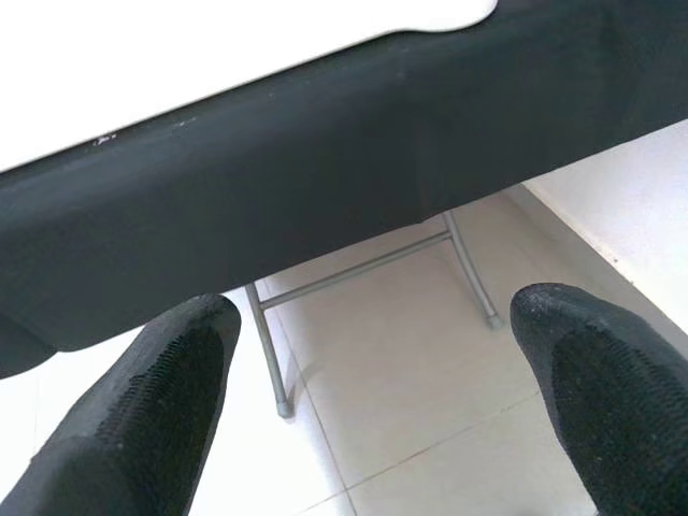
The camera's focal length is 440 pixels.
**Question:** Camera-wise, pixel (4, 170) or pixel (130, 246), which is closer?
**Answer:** pixel (4, 170)

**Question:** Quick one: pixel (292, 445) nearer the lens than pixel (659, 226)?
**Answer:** no

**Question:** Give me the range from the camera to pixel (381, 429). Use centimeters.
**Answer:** 86.0 centimetres

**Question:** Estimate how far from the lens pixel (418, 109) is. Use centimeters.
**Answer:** 29.7 centimetres

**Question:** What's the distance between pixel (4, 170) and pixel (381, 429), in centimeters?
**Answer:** 75.7 centimetres

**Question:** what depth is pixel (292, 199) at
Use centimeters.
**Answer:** 32.8 centimetres

